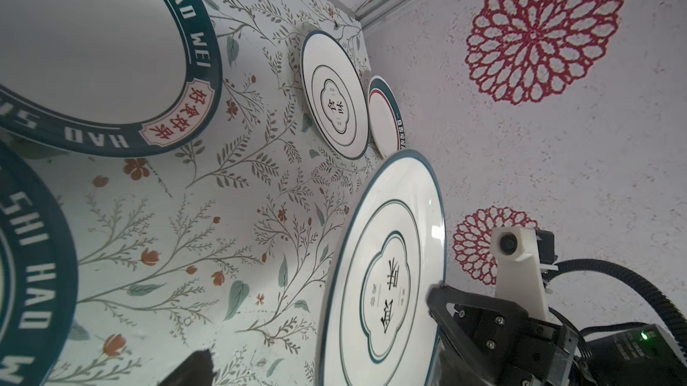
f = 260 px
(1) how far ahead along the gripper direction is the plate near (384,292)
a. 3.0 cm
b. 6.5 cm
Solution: b
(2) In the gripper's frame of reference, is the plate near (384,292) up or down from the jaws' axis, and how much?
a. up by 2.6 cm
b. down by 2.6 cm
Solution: b
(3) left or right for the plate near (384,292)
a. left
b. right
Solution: b
